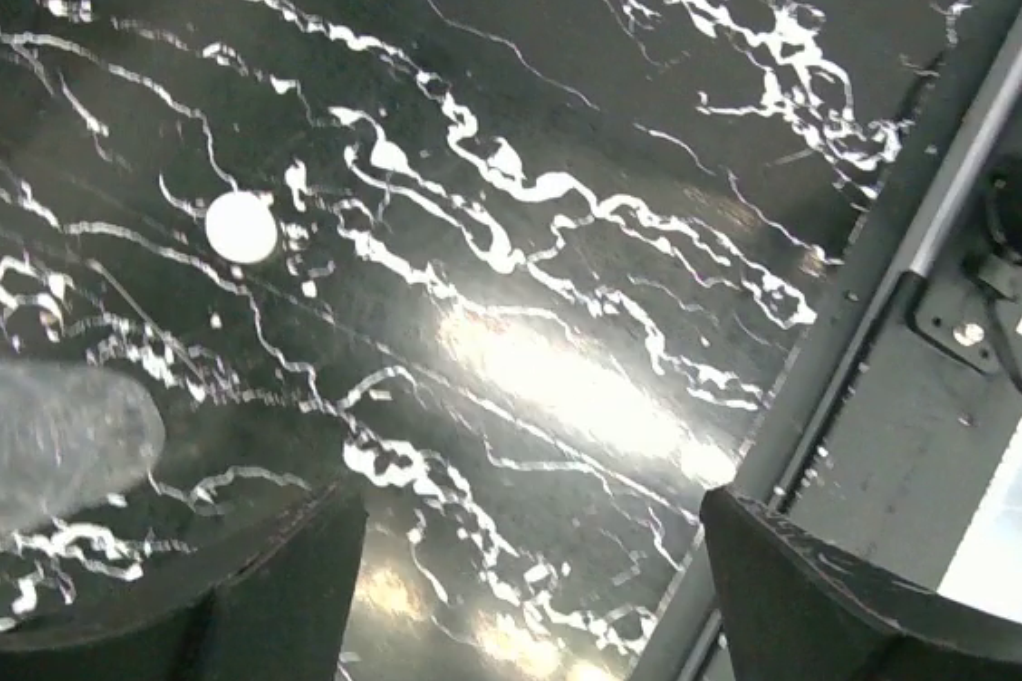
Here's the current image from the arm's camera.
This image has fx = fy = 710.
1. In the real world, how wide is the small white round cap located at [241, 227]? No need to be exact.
about 4cm
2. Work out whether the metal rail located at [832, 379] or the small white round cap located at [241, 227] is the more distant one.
the metal rail
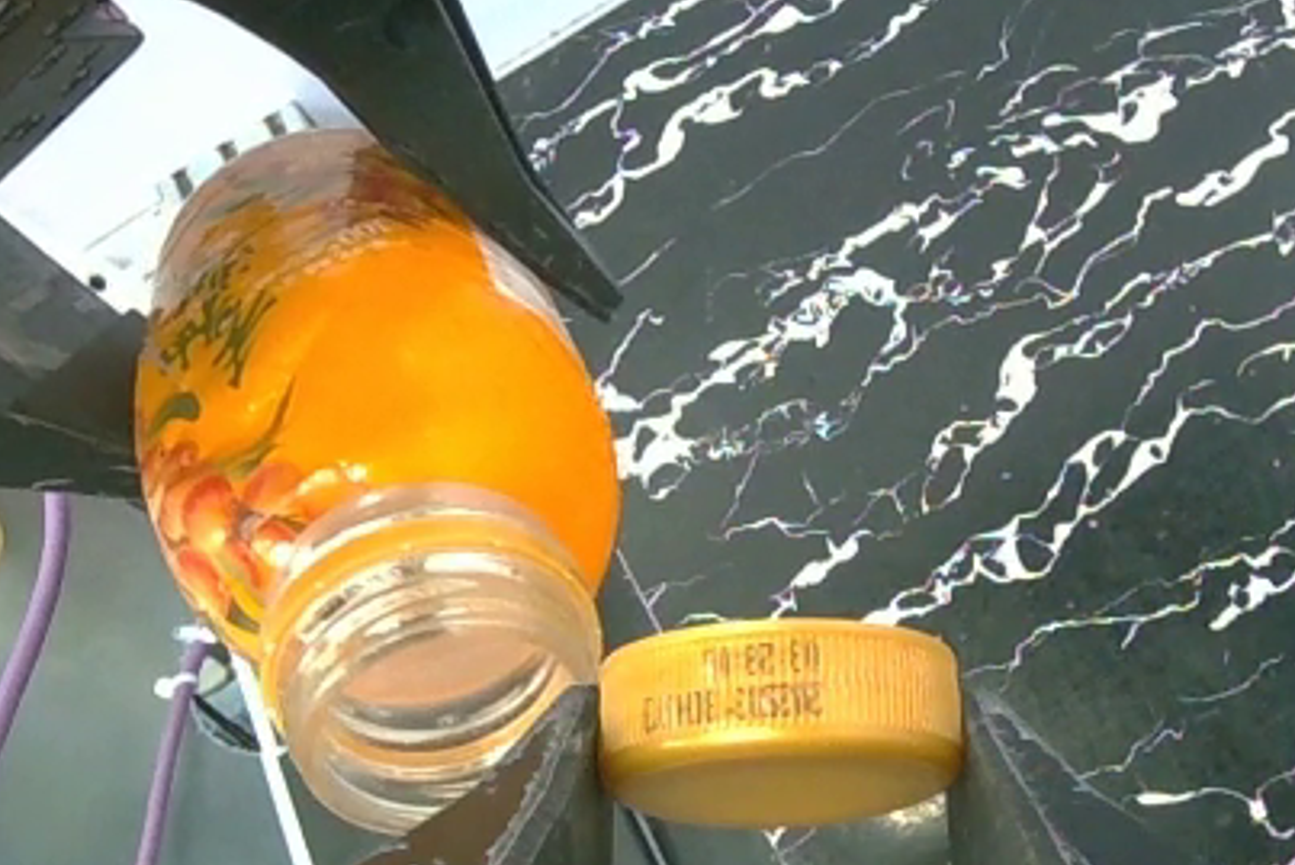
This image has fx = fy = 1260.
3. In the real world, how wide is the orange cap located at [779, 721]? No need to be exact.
about 4cm
